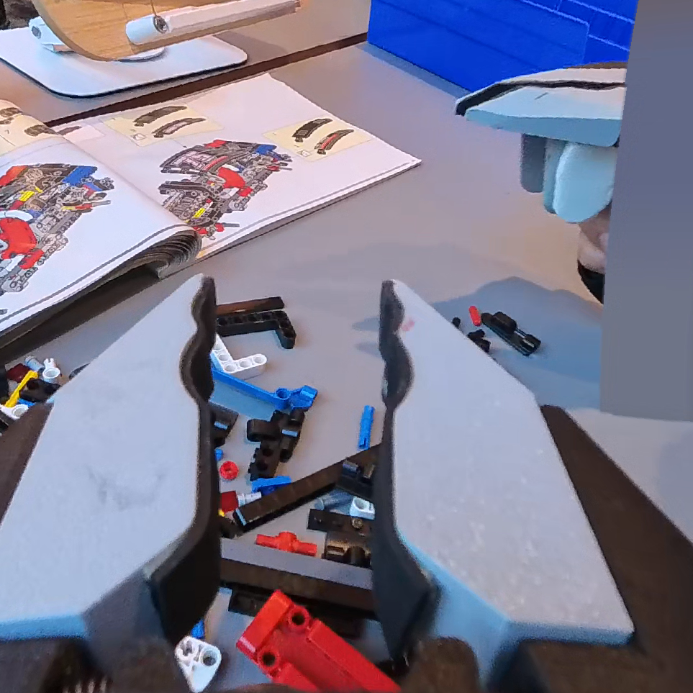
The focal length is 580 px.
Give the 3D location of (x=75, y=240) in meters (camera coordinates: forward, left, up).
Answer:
(0.303, 0.148, 0.059)

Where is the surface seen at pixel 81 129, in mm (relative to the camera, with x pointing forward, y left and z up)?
(427, 204, 169)

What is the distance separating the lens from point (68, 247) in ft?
0.98

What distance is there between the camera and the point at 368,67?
65.4 centimetres

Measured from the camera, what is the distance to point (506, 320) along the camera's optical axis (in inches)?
13.93

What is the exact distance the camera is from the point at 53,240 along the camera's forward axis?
0.30 m

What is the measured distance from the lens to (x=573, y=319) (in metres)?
0.38

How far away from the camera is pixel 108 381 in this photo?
0.09 meters

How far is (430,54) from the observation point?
2.189ft

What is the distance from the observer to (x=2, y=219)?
304mm

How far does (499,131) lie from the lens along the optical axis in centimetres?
58.3
